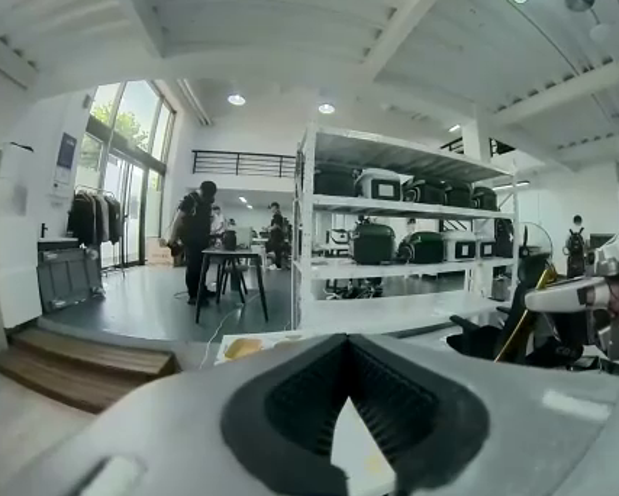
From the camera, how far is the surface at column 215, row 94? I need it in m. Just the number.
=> 5.48
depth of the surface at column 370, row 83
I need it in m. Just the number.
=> 1.60
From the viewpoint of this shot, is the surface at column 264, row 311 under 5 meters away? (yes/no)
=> yes
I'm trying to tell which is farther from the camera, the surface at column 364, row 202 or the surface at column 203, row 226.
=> surface at column 203, row 226
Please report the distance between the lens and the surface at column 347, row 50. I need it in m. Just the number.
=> 1.44
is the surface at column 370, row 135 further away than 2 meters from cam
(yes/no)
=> no
